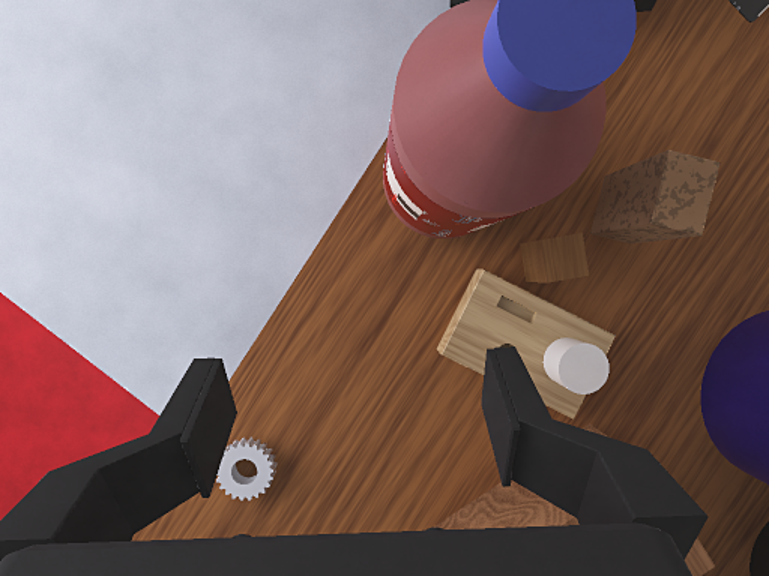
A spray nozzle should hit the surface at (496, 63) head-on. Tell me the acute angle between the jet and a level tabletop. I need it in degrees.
0
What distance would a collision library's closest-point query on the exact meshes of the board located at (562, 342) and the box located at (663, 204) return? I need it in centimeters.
4.7
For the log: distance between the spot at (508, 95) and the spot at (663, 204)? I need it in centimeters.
13.8
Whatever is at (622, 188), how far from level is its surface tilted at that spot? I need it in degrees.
90
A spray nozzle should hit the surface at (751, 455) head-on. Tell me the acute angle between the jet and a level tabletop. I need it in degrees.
1
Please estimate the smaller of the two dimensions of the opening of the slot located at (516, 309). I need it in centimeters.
0.7
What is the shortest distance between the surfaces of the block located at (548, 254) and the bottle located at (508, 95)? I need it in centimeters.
2.3
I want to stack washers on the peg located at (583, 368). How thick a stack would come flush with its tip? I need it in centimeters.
2.1
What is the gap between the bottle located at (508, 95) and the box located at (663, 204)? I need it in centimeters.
5.5
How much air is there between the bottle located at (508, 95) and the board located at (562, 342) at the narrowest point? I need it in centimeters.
2.1
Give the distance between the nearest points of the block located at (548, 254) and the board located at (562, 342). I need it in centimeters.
0.7
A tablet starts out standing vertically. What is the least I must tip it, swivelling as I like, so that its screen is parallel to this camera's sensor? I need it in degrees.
87
